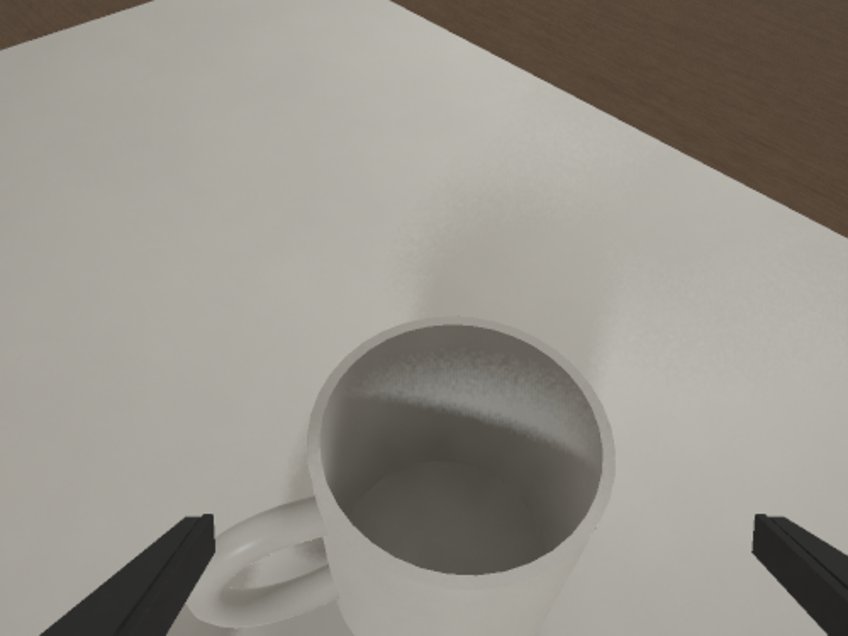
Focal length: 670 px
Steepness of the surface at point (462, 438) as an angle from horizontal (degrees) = 90
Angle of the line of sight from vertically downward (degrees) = 40
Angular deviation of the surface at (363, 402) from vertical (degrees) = 0
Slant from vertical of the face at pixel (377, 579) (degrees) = 0
